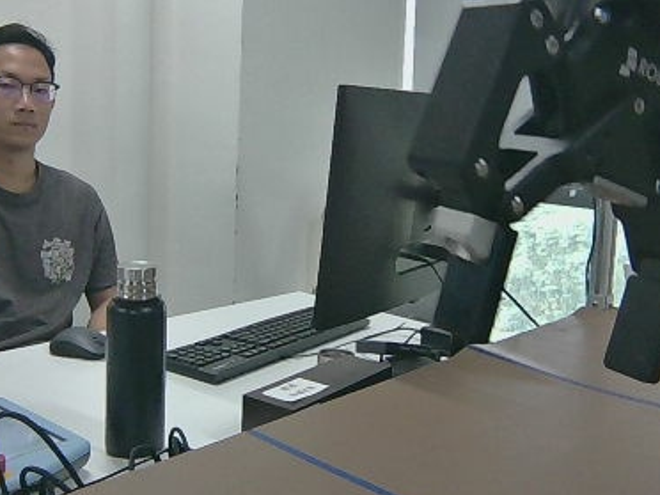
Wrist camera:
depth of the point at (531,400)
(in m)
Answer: 0.940
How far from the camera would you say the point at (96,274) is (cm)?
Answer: 184.7
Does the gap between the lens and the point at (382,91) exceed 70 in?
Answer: No.
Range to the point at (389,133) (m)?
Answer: 1.123
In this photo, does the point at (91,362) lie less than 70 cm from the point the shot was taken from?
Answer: No.
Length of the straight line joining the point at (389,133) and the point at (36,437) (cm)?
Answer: 58.5
